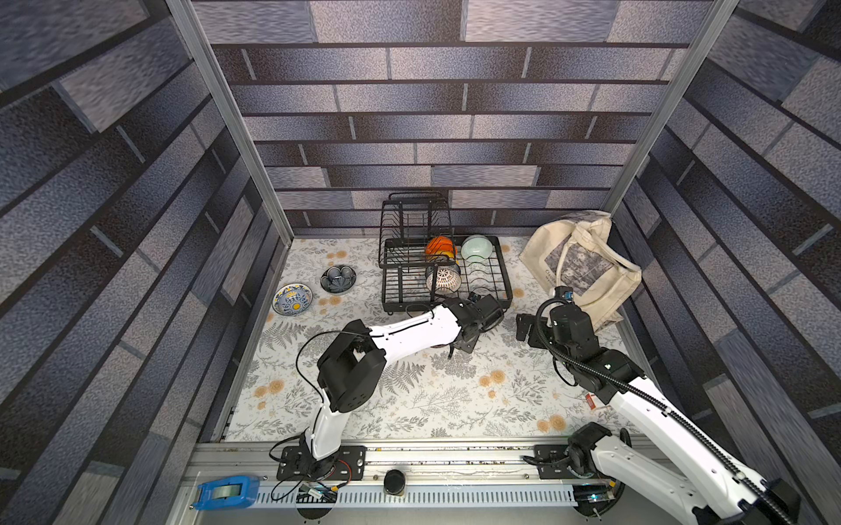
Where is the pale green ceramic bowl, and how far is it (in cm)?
(478, 247), 115.4 cm
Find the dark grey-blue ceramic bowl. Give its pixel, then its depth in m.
(340, 278), 1.085 m
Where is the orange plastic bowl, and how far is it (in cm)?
(435, 244), 114.2 cm
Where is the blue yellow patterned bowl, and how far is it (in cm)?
(295, 298), 104.6 cm
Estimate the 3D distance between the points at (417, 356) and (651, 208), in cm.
82.8
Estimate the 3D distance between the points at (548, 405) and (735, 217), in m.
0.61
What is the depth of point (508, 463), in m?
0.77
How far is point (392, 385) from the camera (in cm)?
87.6
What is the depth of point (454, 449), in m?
0.79
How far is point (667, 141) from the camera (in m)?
0.89
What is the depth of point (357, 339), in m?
0.55
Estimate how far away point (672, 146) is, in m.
0.87
